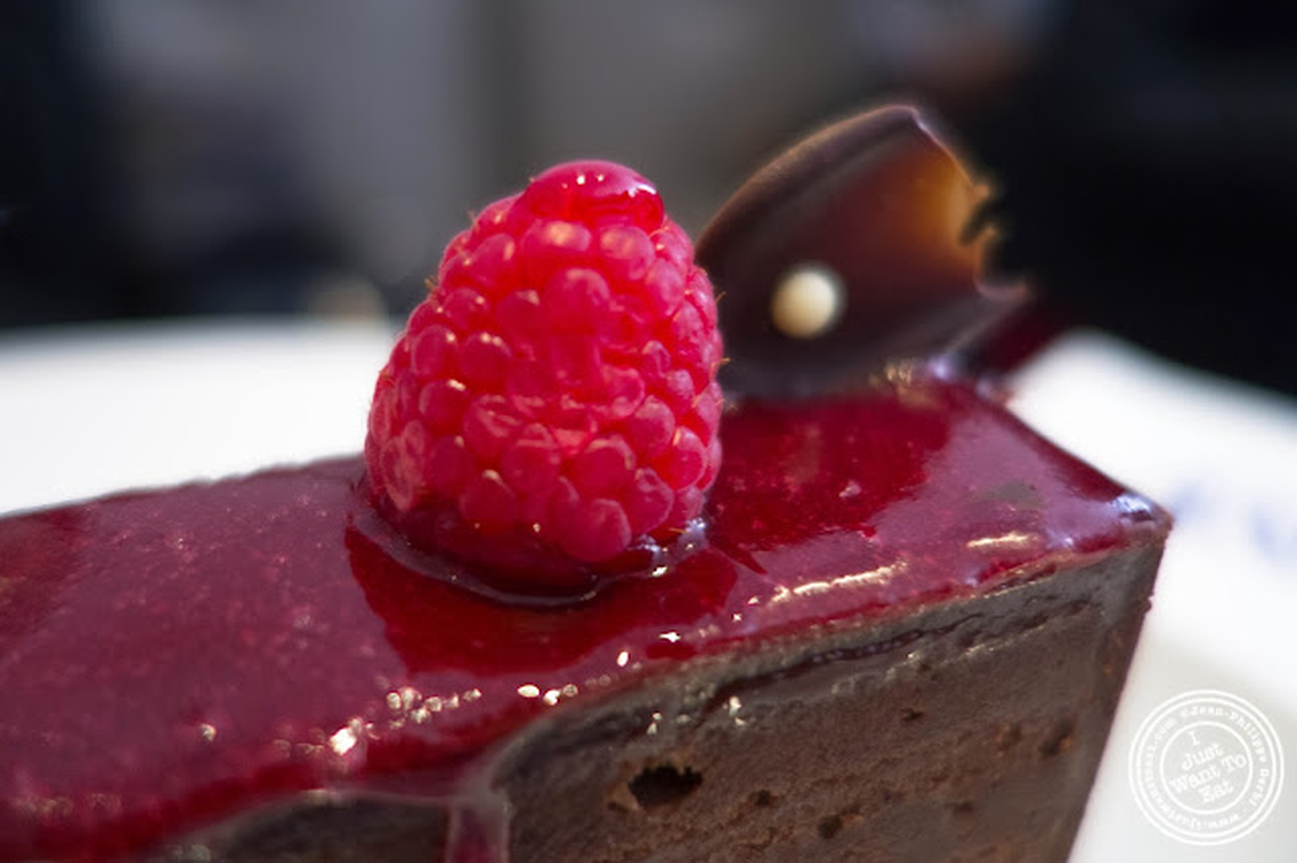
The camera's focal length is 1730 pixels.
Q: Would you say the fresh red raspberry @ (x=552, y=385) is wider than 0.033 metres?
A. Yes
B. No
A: B
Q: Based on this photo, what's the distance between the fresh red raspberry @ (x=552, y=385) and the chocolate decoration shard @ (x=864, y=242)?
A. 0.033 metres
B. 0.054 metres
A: A
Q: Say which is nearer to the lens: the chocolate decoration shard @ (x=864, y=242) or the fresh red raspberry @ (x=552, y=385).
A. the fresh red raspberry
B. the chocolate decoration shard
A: A
